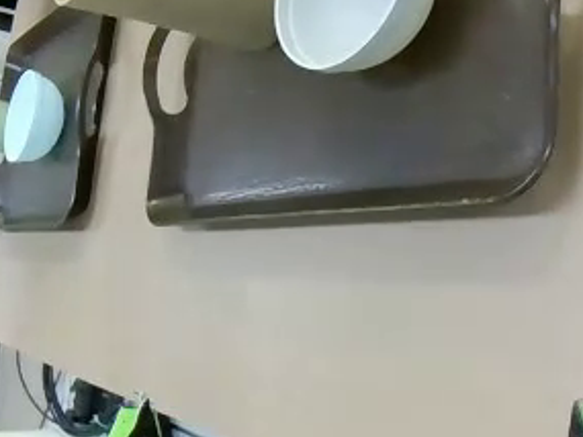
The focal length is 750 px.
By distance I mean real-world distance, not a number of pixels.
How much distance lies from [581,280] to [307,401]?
0.245m

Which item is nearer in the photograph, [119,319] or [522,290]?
[522,290]

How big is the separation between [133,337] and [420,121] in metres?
0.435

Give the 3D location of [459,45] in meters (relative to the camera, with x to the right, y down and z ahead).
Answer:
(0.098, -0.101, 0.421)

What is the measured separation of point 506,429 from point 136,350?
461 mm

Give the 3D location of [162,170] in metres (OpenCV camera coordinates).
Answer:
(-0.115, -0.042, 0.654)

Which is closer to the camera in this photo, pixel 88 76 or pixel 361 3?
pixel 361 3

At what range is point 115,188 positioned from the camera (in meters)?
0.800

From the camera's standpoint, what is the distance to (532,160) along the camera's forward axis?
367 millimetres

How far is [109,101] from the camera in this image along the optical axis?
824mm

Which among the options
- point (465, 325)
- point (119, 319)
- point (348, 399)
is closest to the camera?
point (465, 325)

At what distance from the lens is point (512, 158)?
38.4 centimetres

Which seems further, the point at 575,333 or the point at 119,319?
the point at 119,319

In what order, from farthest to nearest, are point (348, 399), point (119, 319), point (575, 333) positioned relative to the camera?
point (119, 319), point (348, 399), point (575, 333)

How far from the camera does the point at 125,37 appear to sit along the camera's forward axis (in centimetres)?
80.0

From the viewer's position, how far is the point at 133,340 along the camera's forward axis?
754mm

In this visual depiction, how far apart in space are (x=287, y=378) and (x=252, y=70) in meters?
0.244

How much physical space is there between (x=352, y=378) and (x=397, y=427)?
5.6cm

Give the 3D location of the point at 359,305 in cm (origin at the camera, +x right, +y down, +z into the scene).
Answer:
(4.5, 5.8, 49.5)

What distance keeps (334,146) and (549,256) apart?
0.184 m

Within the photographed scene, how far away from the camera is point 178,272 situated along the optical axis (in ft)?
2.262

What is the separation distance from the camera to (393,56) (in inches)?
18.13

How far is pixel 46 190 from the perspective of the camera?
0.891 meters
